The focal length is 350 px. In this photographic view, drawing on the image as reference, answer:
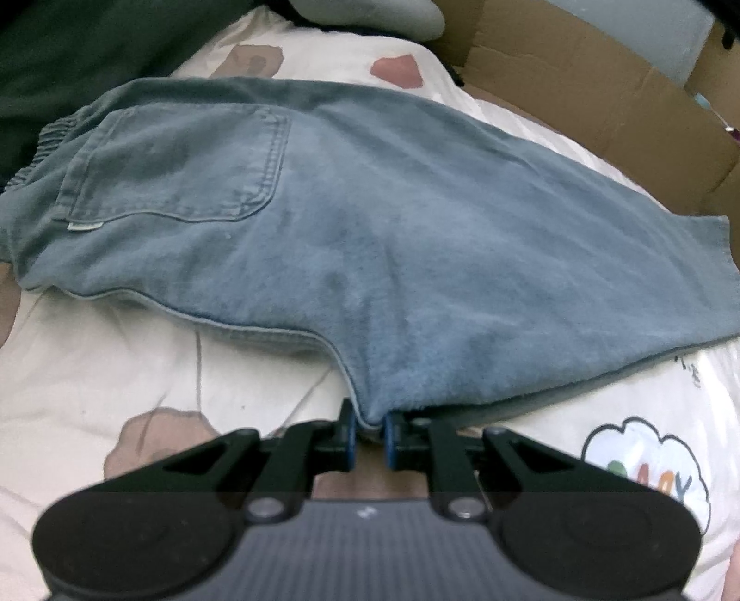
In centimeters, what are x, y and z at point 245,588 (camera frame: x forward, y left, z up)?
(3.8, 1.8, -3.8)

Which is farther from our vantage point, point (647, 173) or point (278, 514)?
point (647, 173)

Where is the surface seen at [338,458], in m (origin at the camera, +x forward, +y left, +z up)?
(0.095, 0.008, -0.038)

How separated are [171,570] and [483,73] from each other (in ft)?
2.774

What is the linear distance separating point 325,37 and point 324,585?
1.970ft

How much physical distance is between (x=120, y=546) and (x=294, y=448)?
52 millimetres

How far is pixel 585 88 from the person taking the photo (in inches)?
18.97

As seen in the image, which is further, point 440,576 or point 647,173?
point 647,173

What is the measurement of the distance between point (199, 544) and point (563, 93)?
2.749ft

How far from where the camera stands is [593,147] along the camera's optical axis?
0.549 m

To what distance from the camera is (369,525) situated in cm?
5.5

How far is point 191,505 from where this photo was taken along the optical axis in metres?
0.055

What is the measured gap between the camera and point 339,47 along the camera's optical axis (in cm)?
38.2

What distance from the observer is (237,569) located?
0.042 metres

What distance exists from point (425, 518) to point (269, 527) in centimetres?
2.8

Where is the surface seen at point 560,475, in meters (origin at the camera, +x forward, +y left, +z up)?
(0.065, -0.044, -0.034)

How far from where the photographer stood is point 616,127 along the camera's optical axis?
0.492 meters

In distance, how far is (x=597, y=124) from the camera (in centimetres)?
51.7

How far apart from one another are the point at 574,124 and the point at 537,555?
0.801 m

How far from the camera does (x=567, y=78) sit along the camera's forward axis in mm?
490

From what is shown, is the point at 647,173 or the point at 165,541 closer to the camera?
the point at 165,541
